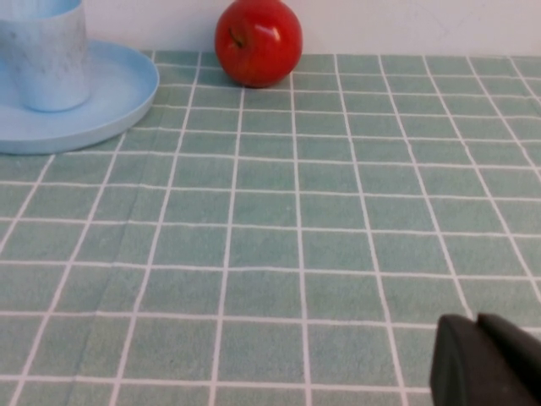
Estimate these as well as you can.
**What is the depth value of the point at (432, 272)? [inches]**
12.4 in

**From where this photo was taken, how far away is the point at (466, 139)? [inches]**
16.5 in

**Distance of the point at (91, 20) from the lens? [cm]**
49.4 cm

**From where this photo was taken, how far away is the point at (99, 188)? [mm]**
357 mm

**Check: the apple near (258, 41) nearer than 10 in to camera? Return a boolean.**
False

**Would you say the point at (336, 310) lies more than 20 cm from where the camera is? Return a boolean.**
True

